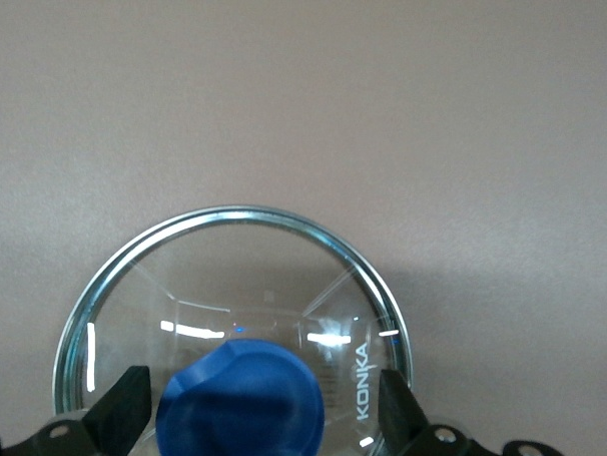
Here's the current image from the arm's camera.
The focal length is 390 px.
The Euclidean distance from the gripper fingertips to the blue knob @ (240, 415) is 0.023 m.
